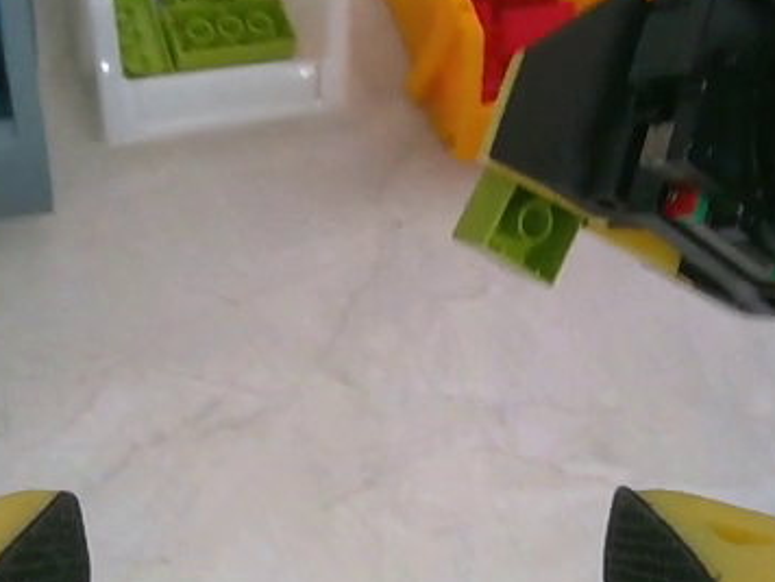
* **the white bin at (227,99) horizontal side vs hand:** Left.
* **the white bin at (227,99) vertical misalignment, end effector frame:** Down by 55 mm.
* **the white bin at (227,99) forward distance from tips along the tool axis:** 317 mm.
